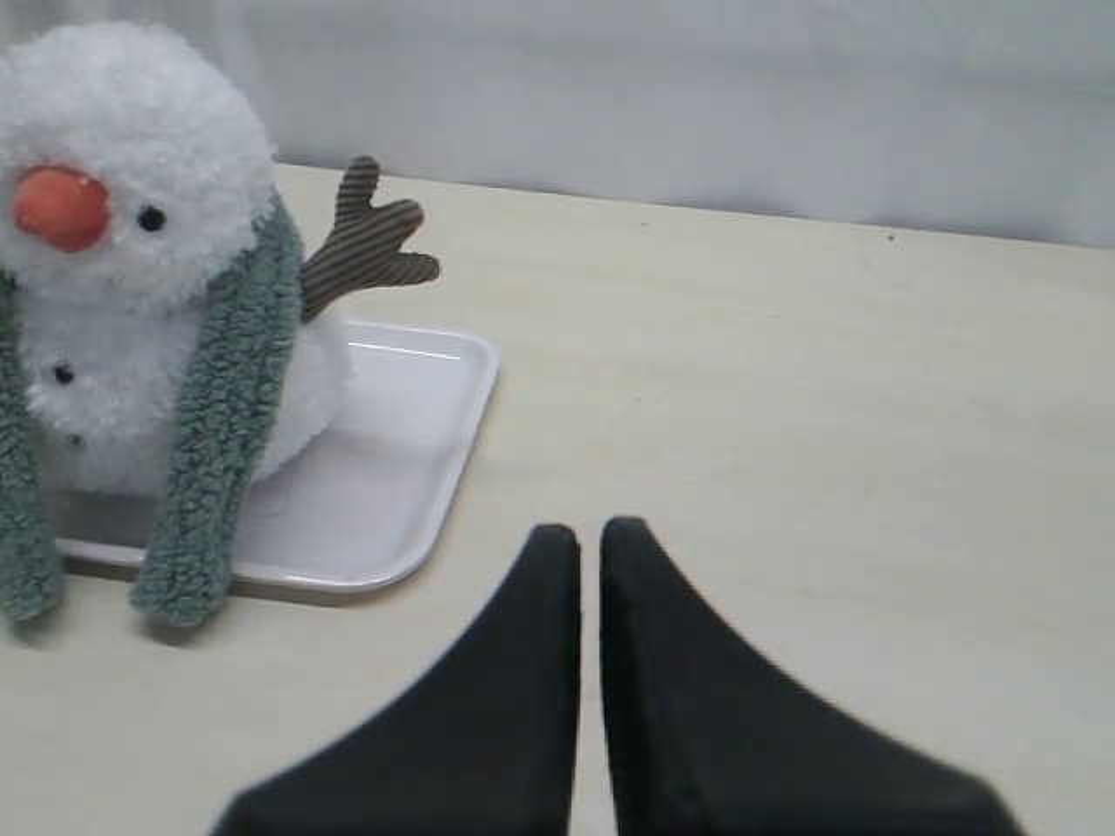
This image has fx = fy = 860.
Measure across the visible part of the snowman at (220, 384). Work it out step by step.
True size ≈ 19.8 cm
Edge pixels: (220, 72), (220, 606)
Size in pixels = 606 − 72 = 534 px
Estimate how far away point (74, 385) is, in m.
0.317
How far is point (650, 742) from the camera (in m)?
0.066
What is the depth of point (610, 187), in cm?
70.8
